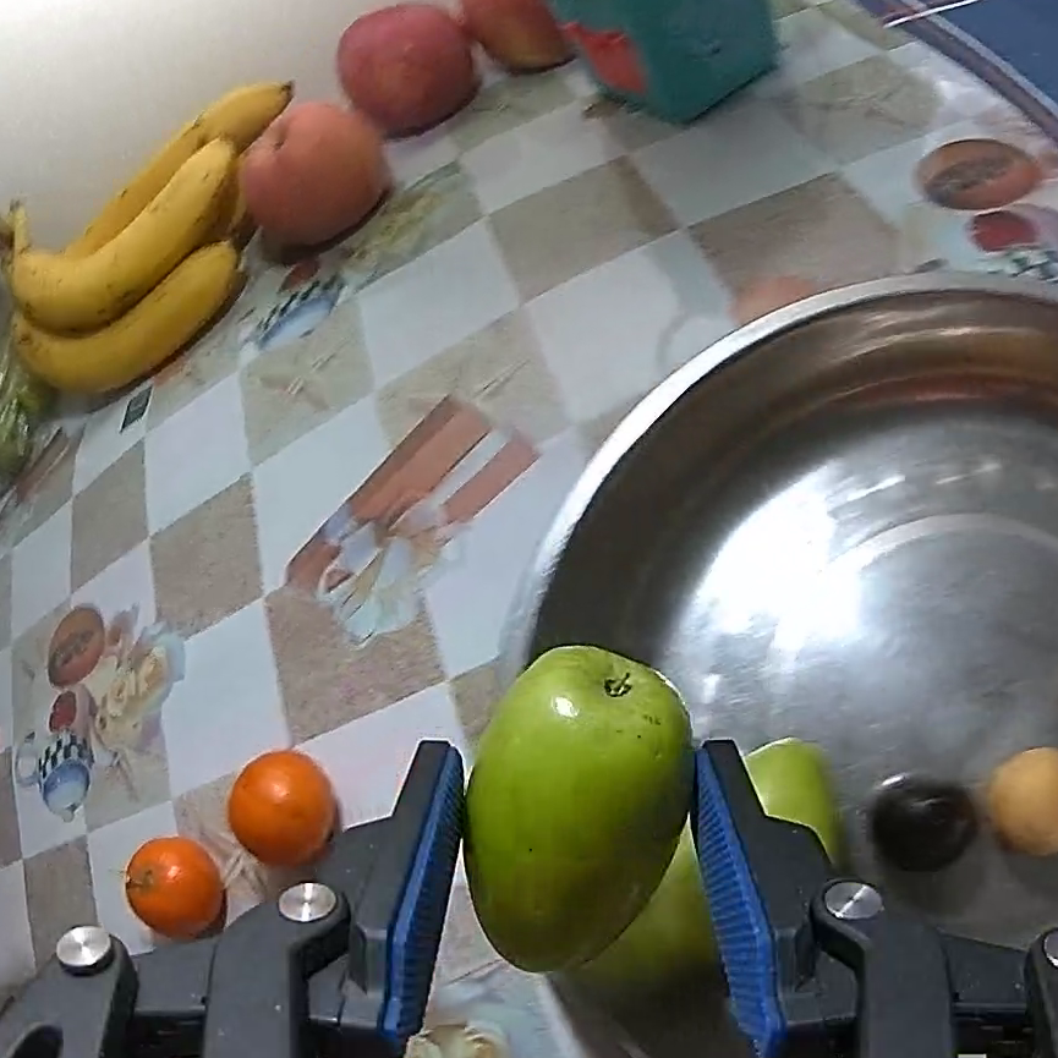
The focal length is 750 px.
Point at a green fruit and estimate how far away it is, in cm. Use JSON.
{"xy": [582, 779], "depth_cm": 10.3}
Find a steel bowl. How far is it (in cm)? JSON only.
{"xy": [867, 526], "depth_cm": 20.0}
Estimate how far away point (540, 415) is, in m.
0.252
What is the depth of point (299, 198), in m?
0.305
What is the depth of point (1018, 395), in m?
0.186
